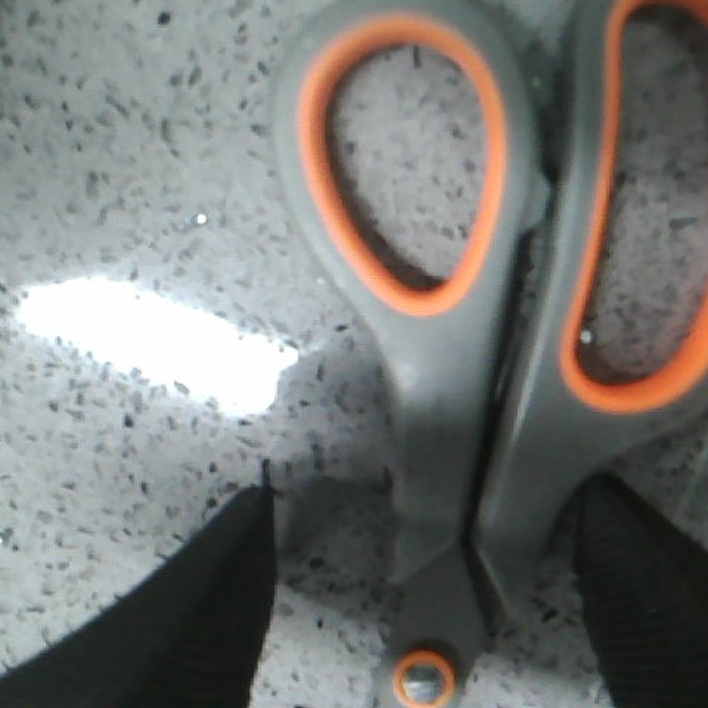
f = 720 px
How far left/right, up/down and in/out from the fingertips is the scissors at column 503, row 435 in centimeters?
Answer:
1.1 centimetres right, 1.6 centimetres up and 0.3 centimetres forward.
